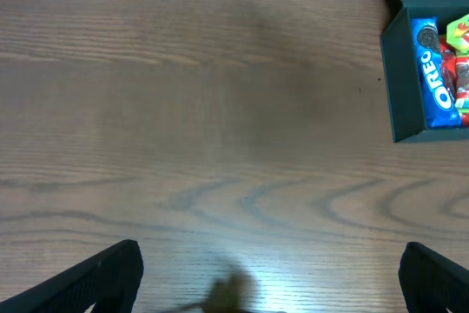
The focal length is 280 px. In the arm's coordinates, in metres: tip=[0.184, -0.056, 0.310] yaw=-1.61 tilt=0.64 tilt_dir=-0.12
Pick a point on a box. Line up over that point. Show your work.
Box: pixel (410, 130)
Where the gripper would land: (252, 219)
Error right in the image ≈ 0.219 m
Error up in the image ≈ 0.127 m
Image right, in the arm's axes = (cos(yaw), sin(yaw)) = (cos(-1.61), sin(-1.61)) = (-0.039, -0.999)
Image up, in the arm's axes = (-sin(yaw), cos(yaw)) = (0.999, -0.039)
Move = error right * image right + error up * image up = 0.219 * (-0.039, -0.999) + 0.127 * (0.999, -0.039) = (0.118, -0.224) m
Goal = tip + move = (0.184, -0.056) + (0.118, -0.224) = (0.302, -0.280) m
Length of the move = sqrt(0.118^2 + (-0.224)^2) = 0.253 m
Already lined up (within 0.02 m)? 0.253 >= 0.02, so no
